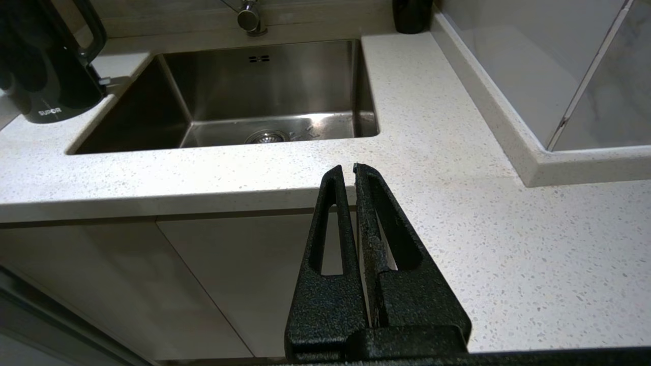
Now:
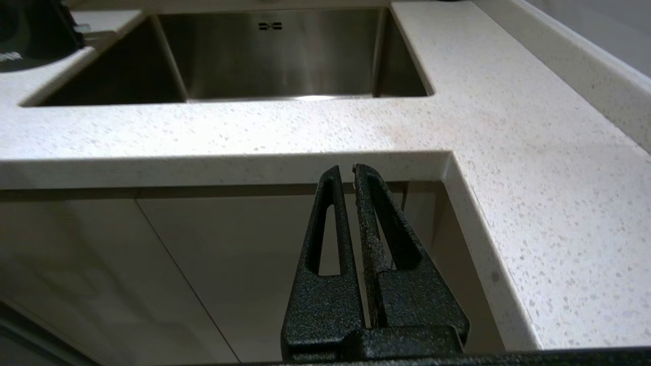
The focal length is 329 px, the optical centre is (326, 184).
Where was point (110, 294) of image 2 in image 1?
[137, 291]
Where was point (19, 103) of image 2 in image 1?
[65, 151]
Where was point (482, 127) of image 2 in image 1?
[409, 163]
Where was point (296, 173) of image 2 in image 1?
[270, 203]
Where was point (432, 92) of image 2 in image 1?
[378, 131]
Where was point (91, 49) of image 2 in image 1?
[112, 95]
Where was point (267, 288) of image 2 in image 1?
[261, 284]
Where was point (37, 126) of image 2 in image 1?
[81, 171]
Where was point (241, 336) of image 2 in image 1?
[244, 323]
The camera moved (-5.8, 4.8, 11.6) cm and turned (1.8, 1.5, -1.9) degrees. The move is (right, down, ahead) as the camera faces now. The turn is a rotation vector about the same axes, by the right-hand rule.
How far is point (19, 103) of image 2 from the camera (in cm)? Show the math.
In image 1: (65, 151)
Lens distortion: small
Corrected for the turn = (65, 151) rotated by (-1.8, -1.5, 1.9) degrees = (53, 152)
Parallax in y = 152 - 103 = 49 px
Pixels from centre = 152 - 184 = -32 px
Depth = (focal length · move down - pixels from centre · move ahead) / parallax = (329 · 4.8 - (-32) · 11.6) / 49 = (1579.2 - (-371.2)) / 49 = 1950.4 / 49 = 39.8 cm
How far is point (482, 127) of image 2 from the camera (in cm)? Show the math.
In image 1: (409, 163)
Lens distortion: small
Corrected for the turn = (409, 163) rotated by (-1.8, -1.5, 1.9) degrees = (400, 176)
Parallax in x = 400 - 482 = -82 px
Pixels from centre = 400 - 326 = 74 px
Depth = (focal length · move right - pixels from centre · move ahead) / parallax = (329 · (-5.8) - 74 · 11.6) / (-82) = (-1908.2 - 858.4) / (-82) = -2766.6 / (-82) = 33.7 cm
